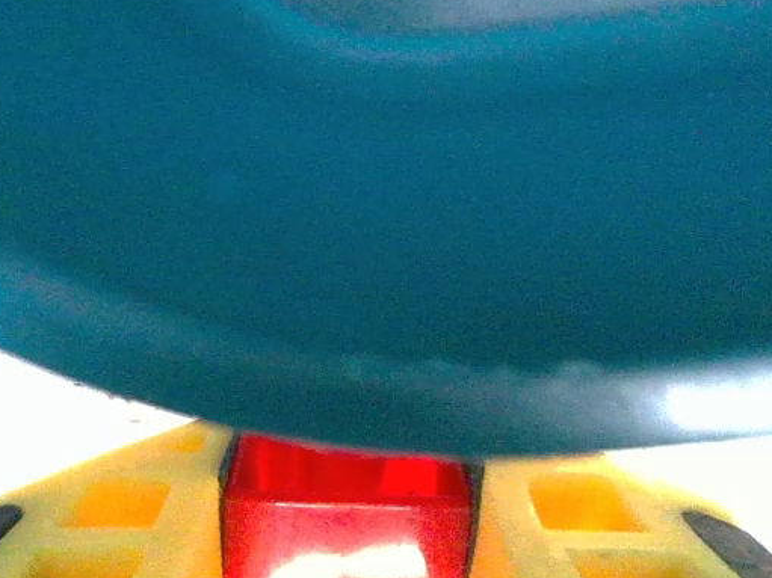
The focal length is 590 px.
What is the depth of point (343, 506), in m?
0.064
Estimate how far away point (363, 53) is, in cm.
8.0
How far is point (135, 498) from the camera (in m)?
0.065
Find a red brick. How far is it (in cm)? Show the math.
Pixel: (348, 528)
Opposite edges: (221, 513), (475, 513)
Apparent size = 475 − 221 = 254 px
Real size ≈ 2.7 cm
Depth = focal length × real size / apparent size = 590 × 2.7 / 254 = 6.3 cm
